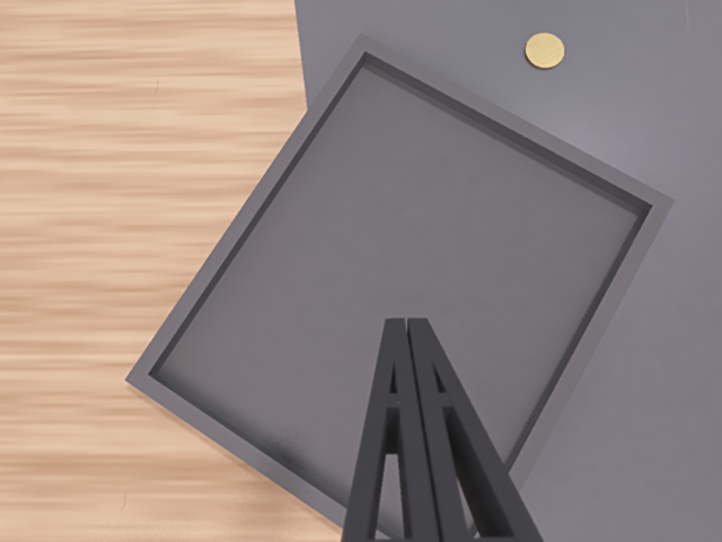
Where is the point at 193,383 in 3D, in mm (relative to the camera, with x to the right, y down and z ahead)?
(-80, 54, 233)

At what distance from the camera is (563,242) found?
240 mm

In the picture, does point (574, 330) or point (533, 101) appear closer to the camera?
point (574, 330)

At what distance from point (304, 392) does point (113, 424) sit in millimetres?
94

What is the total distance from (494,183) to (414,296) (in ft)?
0.23

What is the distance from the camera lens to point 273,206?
0.25 m

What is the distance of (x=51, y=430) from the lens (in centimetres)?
23.5

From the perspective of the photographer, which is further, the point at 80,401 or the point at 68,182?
the point at 68,182

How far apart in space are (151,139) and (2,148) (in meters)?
0.08

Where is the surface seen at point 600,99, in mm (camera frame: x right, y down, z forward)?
(126, -90, 256)

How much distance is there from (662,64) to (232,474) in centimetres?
30.2

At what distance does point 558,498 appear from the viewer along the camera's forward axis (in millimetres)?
222

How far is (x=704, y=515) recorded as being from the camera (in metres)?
0.22

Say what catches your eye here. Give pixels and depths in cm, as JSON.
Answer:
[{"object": "coin", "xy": [544, 51], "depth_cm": 26.0}, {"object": "tray", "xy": [399, 241], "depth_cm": 24.3}]

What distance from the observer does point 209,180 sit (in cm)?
25.6

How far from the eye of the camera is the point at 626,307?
9.30 inches

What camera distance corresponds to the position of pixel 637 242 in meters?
0.23
